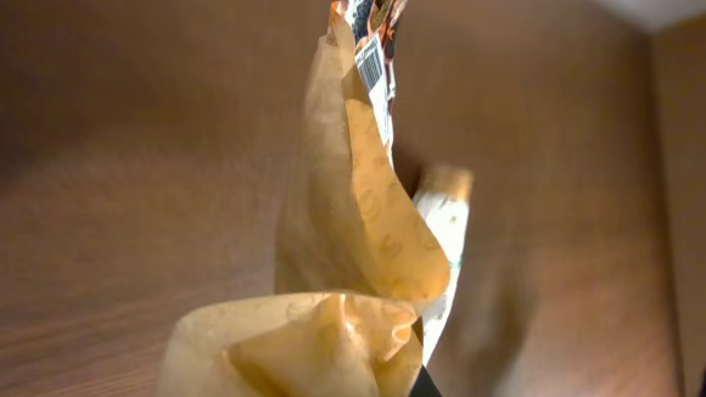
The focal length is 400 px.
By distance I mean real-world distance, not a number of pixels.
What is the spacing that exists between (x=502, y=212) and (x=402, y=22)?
0.245 m

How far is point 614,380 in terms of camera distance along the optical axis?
611 millimetres

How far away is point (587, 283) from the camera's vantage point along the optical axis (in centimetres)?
58.1

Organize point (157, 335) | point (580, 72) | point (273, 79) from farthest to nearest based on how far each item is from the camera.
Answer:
point (580, 72)
point (273, 79)
point (157, 335)

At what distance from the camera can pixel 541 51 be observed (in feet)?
1.823

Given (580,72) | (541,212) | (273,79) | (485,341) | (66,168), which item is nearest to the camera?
(66,168)

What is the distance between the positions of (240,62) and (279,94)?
3.7cm

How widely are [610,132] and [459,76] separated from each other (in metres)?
0.400

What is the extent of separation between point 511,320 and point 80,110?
464 millimetres

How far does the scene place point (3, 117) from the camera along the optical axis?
0.217 metres

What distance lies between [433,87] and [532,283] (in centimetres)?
27.9

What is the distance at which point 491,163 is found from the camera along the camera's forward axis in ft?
1.529

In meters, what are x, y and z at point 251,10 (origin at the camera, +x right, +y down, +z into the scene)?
(-0.078, -0.146, 0.306)

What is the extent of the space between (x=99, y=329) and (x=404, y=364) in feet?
0.763

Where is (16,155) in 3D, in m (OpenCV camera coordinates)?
(-0.185, -0.024, 0.219)

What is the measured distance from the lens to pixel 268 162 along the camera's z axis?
0.304 m

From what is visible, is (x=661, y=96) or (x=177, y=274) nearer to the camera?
(x=177, y=274)

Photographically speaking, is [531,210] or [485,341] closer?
[485,341]

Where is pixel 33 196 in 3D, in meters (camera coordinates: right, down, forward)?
(-0.178, -0.001, 0.222)

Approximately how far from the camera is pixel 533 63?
1.778 feet

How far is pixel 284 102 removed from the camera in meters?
0.316

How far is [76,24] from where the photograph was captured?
24.0 centimetres

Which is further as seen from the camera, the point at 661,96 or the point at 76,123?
the point at 661,96
